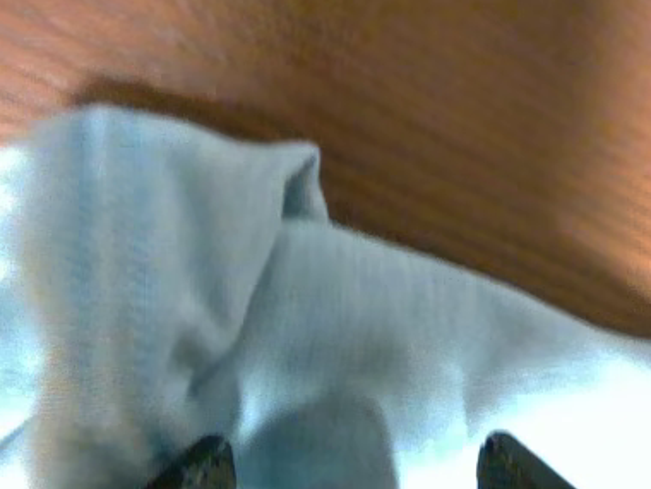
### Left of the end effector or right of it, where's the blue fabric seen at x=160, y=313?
left

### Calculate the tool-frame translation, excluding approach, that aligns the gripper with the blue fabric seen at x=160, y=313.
0.033 m to the left / 0.023 m up

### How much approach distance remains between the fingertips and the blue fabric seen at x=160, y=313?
0.011 m

